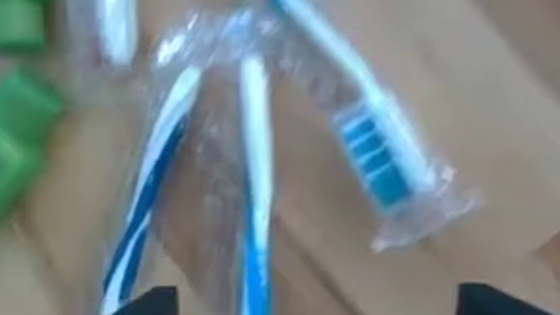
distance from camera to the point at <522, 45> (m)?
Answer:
0.187 m
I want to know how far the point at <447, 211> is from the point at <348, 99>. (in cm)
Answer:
4.6 cm
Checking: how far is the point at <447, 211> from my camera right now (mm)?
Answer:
191 mm
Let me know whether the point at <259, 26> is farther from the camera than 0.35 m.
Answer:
no
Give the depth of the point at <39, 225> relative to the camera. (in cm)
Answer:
22.9 cm
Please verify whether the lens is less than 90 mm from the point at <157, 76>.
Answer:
no
